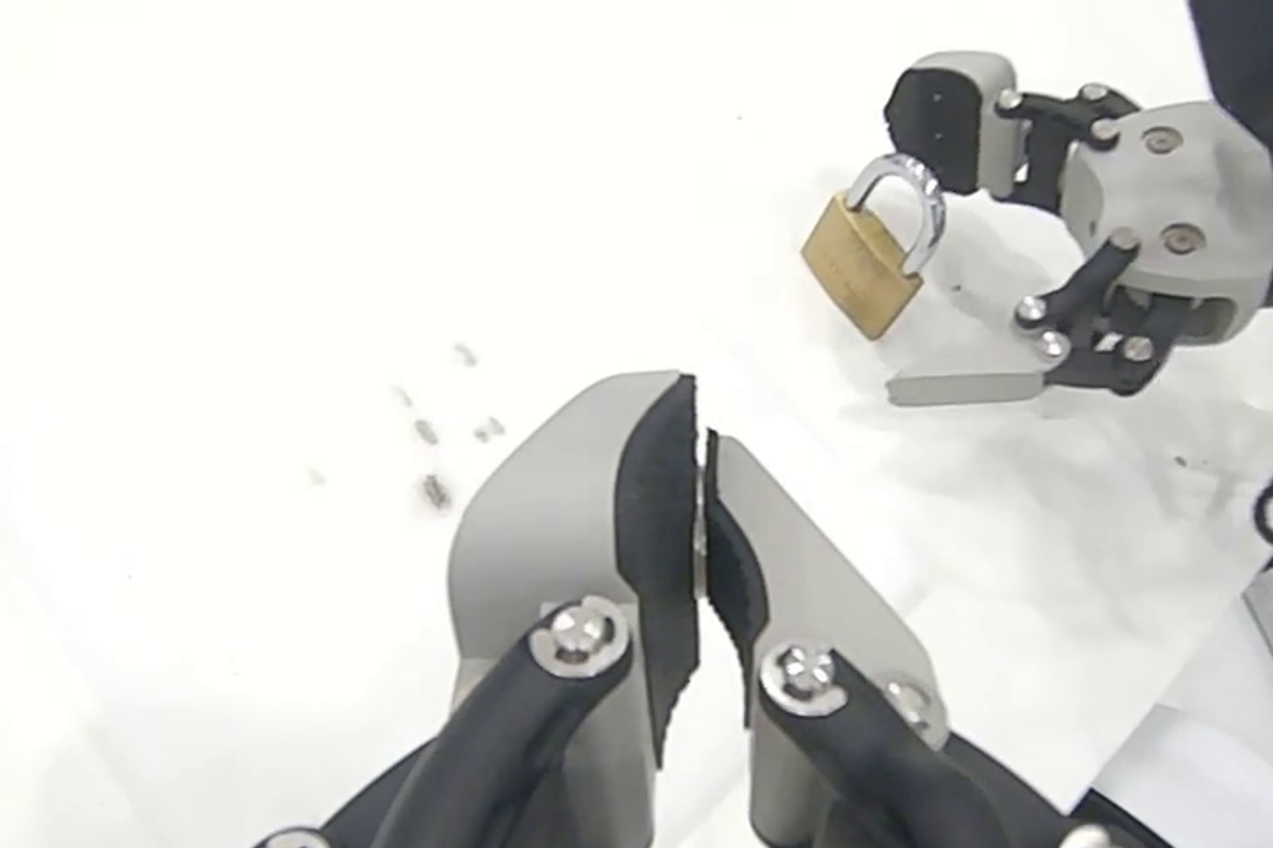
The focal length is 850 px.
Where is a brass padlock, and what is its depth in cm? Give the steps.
Position in the image: (852, 252)
Endpoints: (840, 195), (919, 275)
Apparent size = √((919 − 840)² + (275 − 195)²) = 112 px
Actual size ≈ 4.0 cm
Distance = focal length × actual size / apparent size = 850 × 4.0 / 112 = 30.4 cm
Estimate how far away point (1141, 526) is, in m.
0.313
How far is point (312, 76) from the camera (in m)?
0.293
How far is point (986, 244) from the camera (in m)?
0.357
